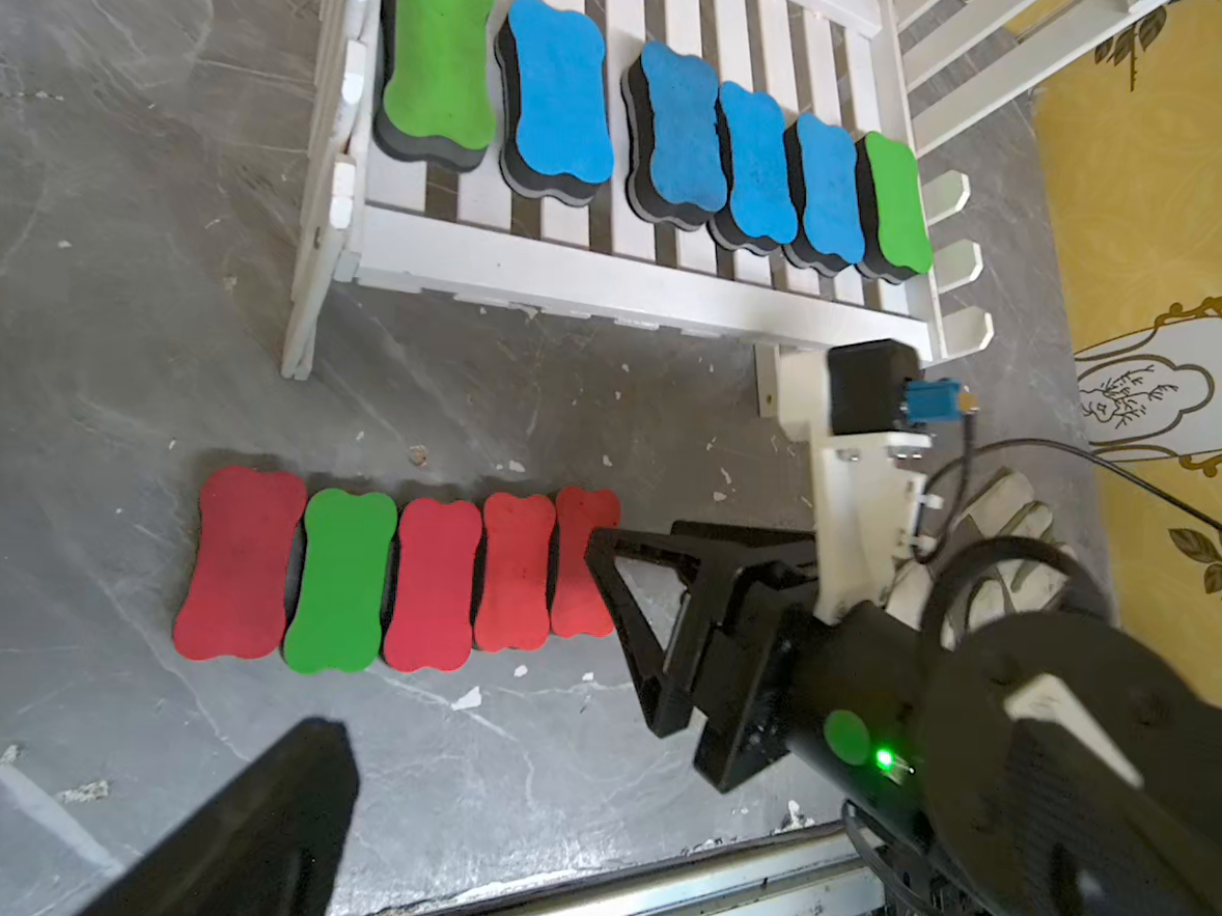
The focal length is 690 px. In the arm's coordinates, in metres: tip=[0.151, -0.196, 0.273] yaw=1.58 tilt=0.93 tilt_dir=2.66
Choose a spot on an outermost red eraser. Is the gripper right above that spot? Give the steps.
Outermost red eraser: at (230, 615)
Going straight down, the gripper lands at: (357, 655)
Gap right in the image: about -0.050 m
Gap up in the image: about 0.015 m
Image right, in the arm's axes = (cos(yaw), sin(yaw)) = (cos(1.58), sin(1.58)) = (-0.009, 1.000)
Image up, in the arm's axes = (-sin(yaw), cos(yaw)) = (-1.000, -0.009)
Move = gap right * image right + gap up * image up = -0.050 * (-0.009, 1.000) + 0.015 * (-1.000, -0.009) = (-0.015, -0.050) m
New position = tip + move = (0.151, -0.196) + (-0.015, -0.050) = (0.136, -0.246) m
Distance to move = sqrt((-0.015)^2 + (-0.050)^2) = 0.052 m
Lined up (within 0.02 m)? 0.052 >= 0.02, so no
